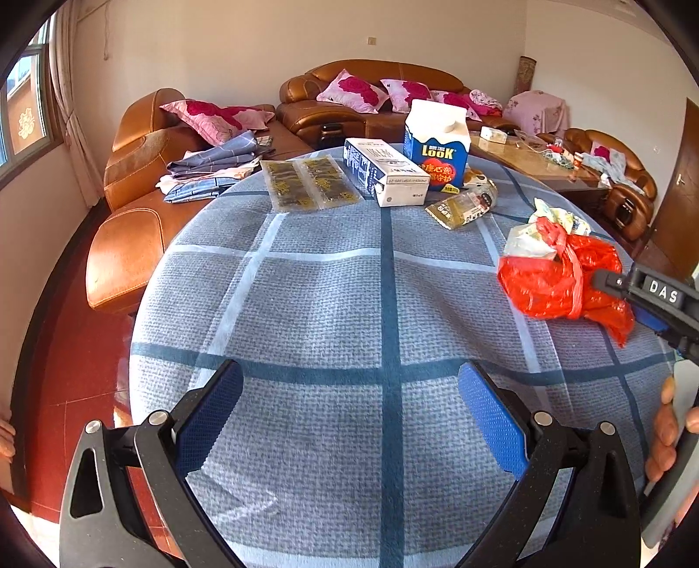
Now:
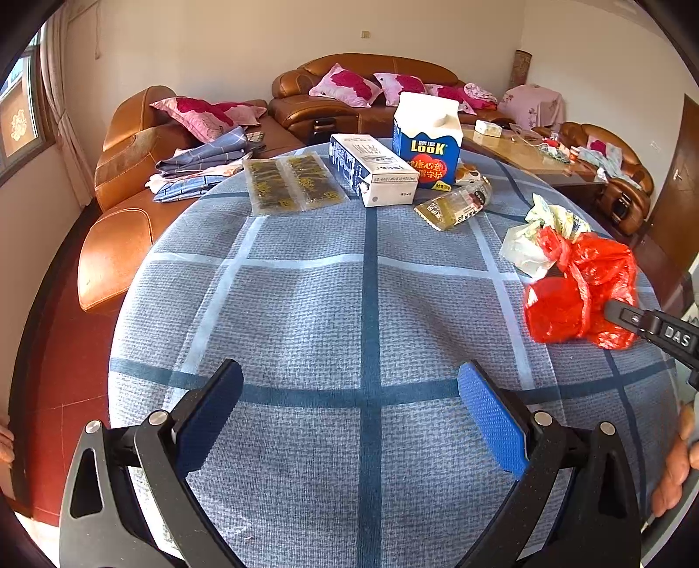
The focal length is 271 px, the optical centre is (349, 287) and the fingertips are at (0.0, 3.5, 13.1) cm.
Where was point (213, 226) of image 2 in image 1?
[235, 222]
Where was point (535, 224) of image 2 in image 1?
[536, 222]
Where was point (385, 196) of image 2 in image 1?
[398, 197]
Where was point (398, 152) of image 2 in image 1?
[409, 156]
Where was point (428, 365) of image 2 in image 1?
[443, 346]
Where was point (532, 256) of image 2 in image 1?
[534, 251]
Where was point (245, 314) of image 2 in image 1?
[270, 301]
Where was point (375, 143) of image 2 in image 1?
[387, 148]
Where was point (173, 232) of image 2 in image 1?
[195, 226]
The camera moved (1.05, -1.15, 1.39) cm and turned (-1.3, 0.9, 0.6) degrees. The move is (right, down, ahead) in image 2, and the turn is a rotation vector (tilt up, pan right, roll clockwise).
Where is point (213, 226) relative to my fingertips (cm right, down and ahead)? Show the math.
Match in image 1: (235, 222)
Lens distortion: too large to triangulate
Depth ≈ 22.6 cm
Right of the camera ≈ -12.7 cm
Down from the camera ≈ -5.6 cm
From the fingertips = (right, down, depth) − fingertips = (-12.7, -5.6, 22.6) − (0.0, 3.5, 13.1) = (-12.7, -9.1, 9.5) cm
Is that point where the fingertips would close? no
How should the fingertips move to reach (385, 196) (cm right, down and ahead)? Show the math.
Match in image 1: (398, 197)
Lens distortion: small
Corrected for the turn = (398, 197) rotated by (1.3, -0.9, -0.6) degrees = (393, 190)
Shift in x = 393 − 385 = 8 px, too small to triangulate
Depth ≈ 25.1 cm
Right of the camera ≈ 3.5 cm
Down from the camera ≈ -8.8 cm
From the fingertips = (right, down, depth) − fingertips = (3.5, -8.8, 25.1) − (0.0, 3.5, 13.1) = (3.5, -12.3, 12.0) cm
Is that point where the fingertips would close? no
